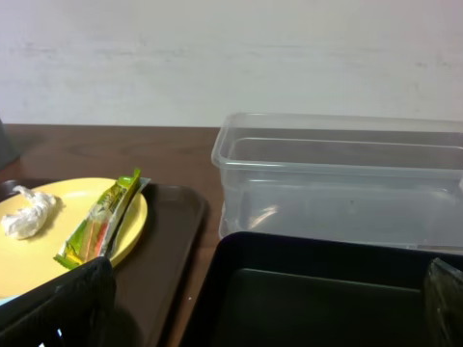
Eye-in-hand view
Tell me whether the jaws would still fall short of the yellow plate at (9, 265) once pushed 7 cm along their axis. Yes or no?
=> Yes
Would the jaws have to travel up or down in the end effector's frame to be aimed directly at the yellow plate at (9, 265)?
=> Down
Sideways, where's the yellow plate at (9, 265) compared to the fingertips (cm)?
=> Left by 25.0 cm
